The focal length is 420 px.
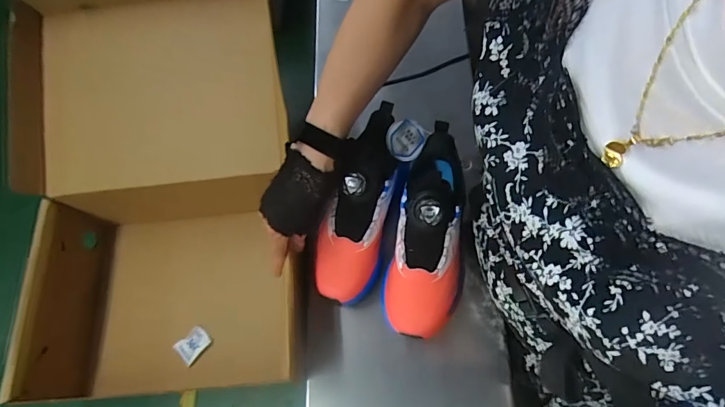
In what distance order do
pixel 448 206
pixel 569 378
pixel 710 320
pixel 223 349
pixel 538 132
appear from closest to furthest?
pixel 710 320 < pixel 538 132 < pixel 569 378 < pixel 448 206 < pixel 223 349

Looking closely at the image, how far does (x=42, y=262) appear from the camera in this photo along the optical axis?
0.498 metres

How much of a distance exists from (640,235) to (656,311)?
0.139 feet

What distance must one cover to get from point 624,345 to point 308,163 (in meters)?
0.296

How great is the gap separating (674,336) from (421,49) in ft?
1.118

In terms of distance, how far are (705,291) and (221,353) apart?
1.709 feet

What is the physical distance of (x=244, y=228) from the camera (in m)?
0.590

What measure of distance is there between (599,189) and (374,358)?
38.0 centimetres

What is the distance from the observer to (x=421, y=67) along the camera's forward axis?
0.469m

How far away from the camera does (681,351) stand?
8.05 inches

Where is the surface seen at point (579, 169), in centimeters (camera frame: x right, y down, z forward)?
(11.6, -1.8, 22.6)

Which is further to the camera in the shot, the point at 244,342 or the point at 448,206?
the point at 244,342

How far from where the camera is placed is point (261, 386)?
0.532 m

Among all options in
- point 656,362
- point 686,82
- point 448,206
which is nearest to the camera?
point 686,82

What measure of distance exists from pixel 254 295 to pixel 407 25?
15.51 inches

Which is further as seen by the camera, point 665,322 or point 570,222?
point 570,222

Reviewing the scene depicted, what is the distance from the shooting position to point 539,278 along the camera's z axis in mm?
266

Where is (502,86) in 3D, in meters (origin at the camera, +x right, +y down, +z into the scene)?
(0.089, -0.074, 0.270)

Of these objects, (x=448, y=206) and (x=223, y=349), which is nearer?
(x=448, y=206)

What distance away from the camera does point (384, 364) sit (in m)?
0.523

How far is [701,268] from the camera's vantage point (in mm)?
186

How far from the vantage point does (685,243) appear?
18.4 cm

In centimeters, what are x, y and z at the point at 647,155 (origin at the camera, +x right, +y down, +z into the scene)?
(12.1, -2.0, 18.0)
